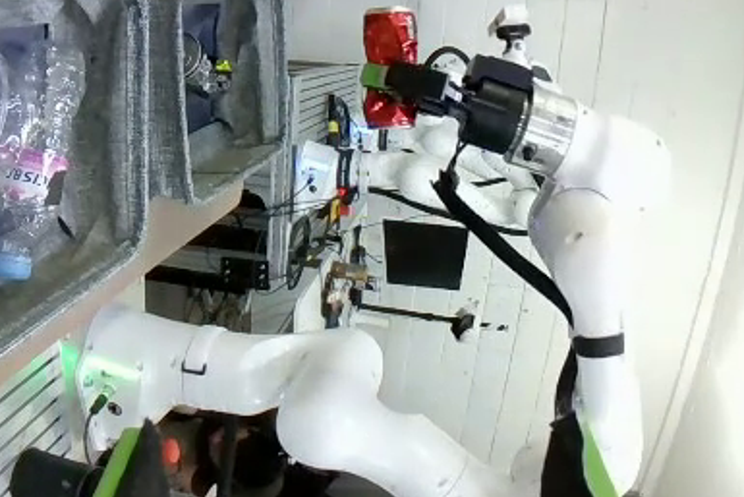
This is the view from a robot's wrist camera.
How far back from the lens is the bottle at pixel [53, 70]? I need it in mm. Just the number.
500
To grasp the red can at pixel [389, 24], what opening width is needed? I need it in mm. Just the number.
53
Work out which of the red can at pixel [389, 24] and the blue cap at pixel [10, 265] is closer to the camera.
blue cap
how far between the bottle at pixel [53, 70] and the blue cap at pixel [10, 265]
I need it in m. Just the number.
0.154
